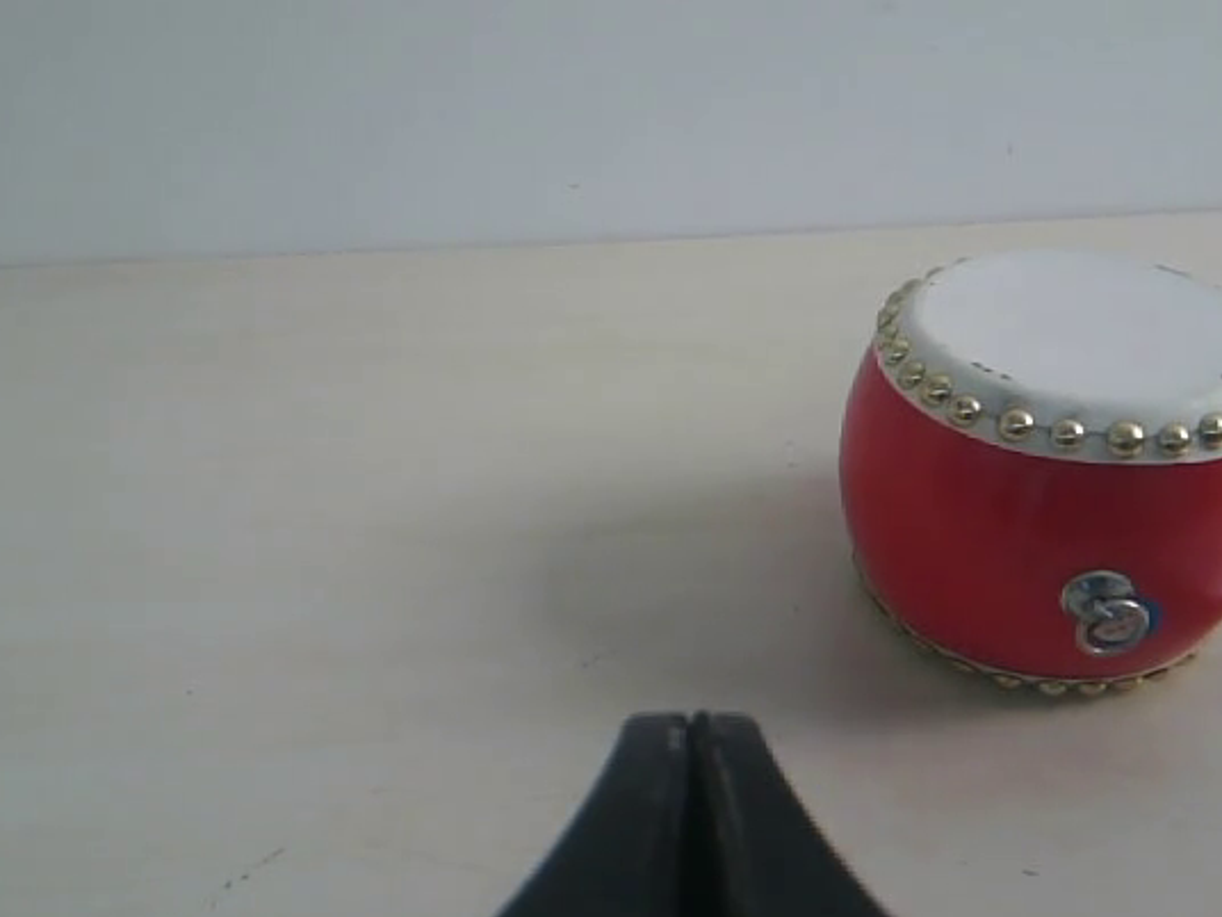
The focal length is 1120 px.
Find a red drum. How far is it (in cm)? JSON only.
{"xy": [1070, 489], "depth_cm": 29.9}
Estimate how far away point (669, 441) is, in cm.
47.3
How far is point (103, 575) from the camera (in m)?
0.41
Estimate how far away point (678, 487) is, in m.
0.45
